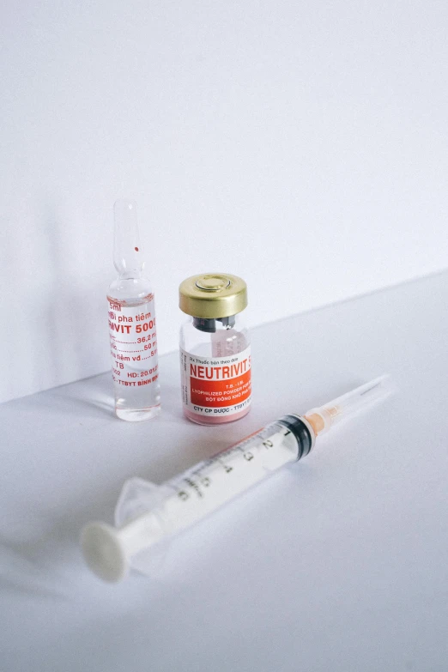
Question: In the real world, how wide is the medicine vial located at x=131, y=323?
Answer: 1.4 cm

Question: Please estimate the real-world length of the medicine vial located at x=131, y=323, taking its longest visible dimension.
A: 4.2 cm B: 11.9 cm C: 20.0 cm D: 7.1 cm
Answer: D

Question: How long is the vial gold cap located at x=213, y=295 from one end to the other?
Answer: 2.1 cm

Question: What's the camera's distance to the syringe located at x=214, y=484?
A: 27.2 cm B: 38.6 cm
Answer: A

